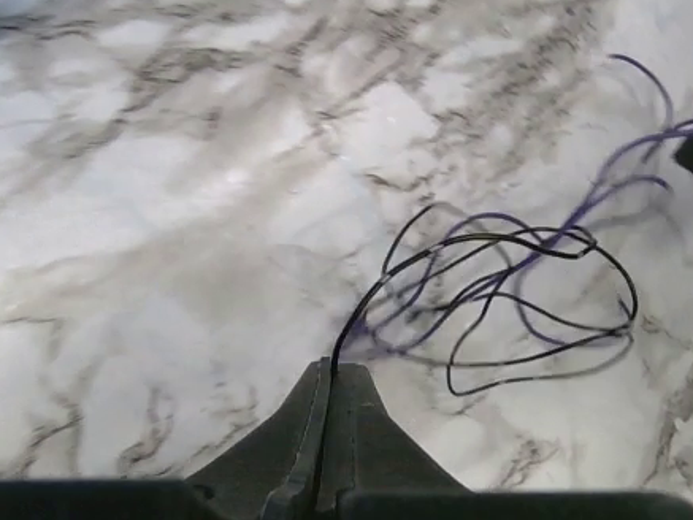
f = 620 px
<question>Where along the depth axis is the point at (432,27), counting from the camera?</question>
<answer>25.4 cm</answer>
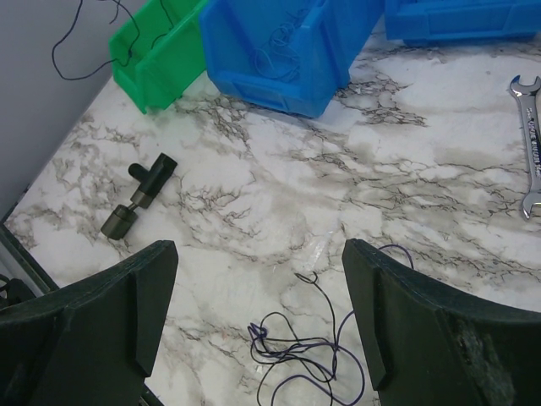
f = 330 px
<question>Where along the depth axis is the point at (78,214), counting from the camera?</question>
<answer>49.2 cm</answer>
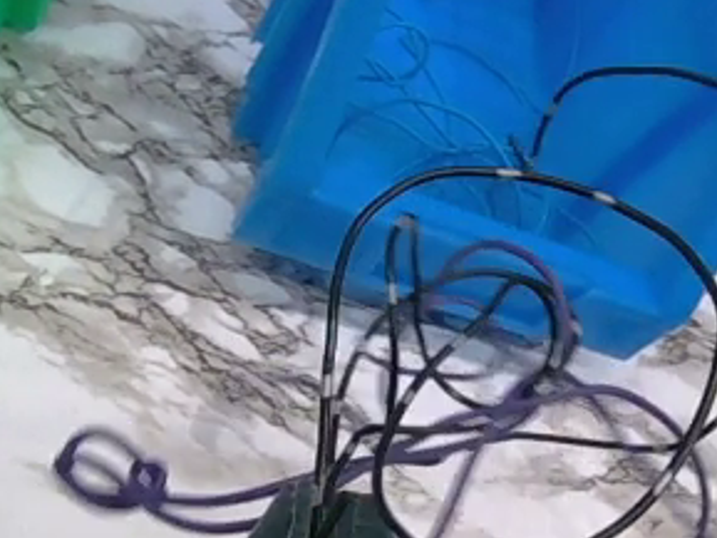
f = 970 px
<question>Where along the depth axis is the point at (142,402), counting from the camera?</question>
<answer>28.3 cm</answer>
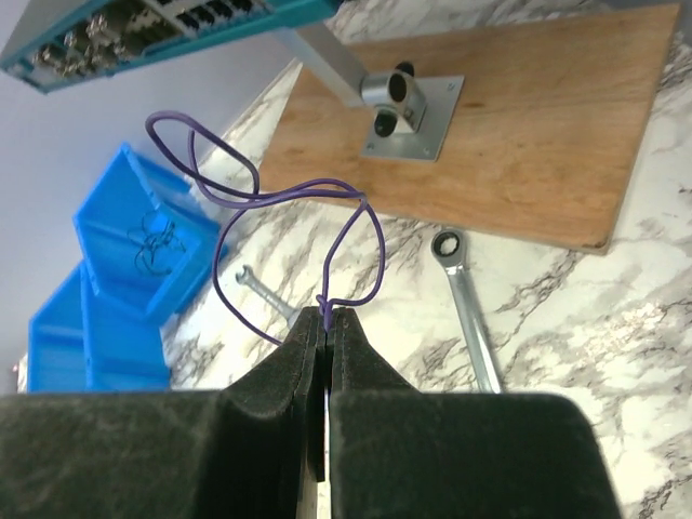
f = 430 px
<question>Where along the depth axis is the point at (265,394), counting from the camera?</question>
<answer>7.4 cm</answer>
